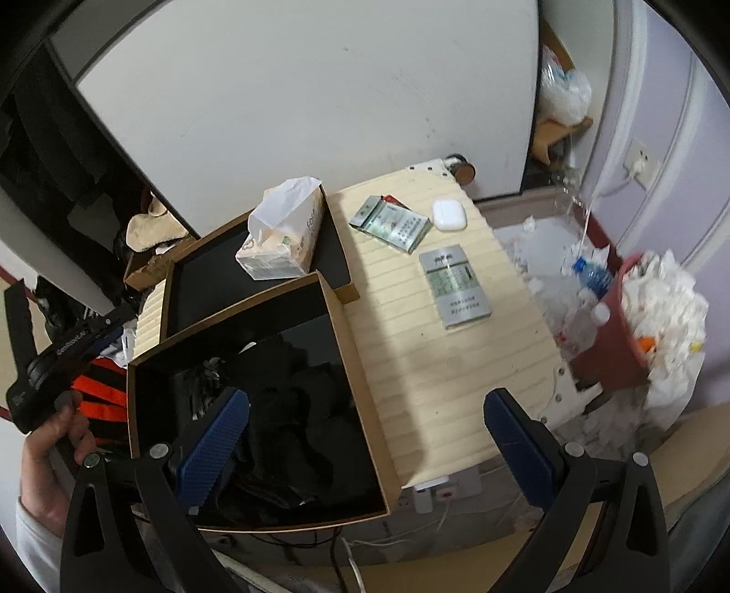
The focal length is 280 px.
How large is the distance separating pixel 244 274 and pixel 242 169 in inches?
7.04

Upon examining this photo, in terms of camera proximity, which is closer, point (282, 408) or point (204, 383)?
point (282, 408)

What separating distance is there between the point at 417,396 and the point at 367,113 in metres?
0.392

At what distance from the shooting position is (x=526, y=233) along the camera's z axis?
60.2 centimetres

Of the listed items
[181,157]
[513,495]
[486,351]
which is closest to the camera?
[486,351]

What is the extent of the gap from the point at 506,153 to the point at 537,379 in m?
0.432

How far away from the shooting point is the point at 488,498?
39.7cm

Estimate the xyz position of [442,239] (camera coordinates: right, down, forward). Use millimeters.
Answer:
(99, -90, 334)

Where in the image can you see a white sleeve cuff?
[28,520]

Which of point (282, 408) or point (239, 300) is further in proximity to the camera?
point (239, 300)

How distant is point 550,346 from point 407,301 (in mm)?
171

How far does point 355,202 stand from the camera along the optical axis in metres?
0.399

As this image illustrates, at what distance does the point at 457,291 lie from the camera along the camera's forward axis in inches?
11.35

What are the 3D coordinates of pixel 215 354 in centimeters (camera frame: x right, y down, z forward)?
(-19.0, 5.5, 32.2)

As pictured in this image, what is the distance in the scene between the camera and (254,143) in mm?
350

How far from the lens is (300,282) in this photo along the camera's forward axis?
0.259 metres

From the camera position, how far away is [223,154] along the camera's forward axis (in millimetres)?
351

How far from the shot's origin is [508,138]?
15.68 inches
